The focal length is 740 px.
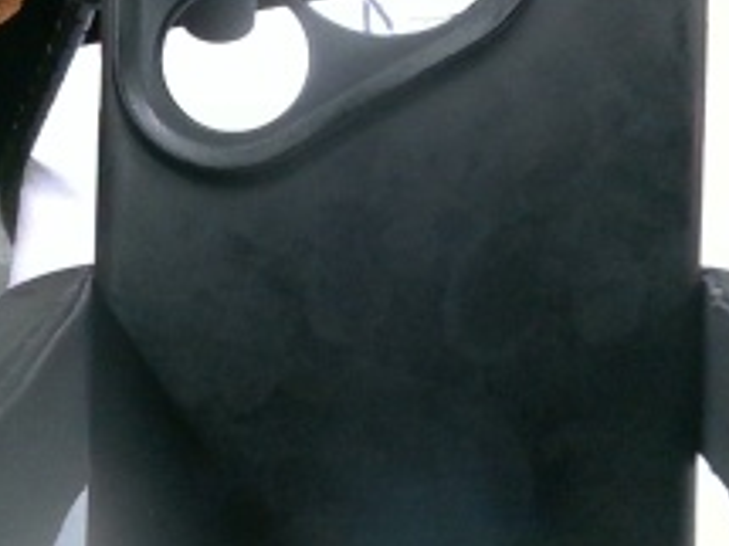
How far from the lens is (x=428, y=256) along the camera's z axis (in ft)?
0.26

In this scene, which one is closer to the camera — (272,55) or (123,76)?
(123,76)

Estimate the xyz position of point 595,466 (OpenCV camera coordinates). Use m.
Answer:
(0.025, 0.021, 0.081)

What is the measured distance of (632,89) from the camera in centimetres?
8.0

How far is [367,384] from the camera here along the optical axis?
7.9cm

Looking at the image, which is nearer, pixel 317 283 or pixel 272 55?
pixel 317 283

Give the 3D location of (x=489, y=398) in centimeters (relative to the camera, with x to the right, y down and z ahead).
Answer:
(1.3, 1.3, 8.0)

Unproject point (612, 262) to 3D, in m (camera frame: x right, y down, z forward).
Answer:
(0.026, -0.001, 0.081)

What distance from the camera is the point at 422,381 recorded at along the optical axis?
79 millimetres

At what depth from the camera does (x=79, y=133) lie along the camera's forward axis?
0.36 meters

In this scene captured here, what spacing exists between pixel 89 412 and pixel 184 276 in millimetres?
18

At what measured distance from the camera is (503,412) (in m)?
0.08

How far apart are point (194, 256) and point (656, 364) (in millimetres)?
51

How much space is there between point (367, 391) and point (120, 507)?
3.0 centimetres

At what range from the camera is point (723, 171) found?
0.28 metres

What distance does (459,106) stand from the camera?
7.8 centimetres

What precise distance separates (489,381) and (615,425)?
1.4 centimetres

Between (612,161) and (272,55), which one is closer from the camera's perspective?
(612,161)

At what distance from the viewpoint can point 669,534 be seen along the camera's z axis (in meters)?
0.08
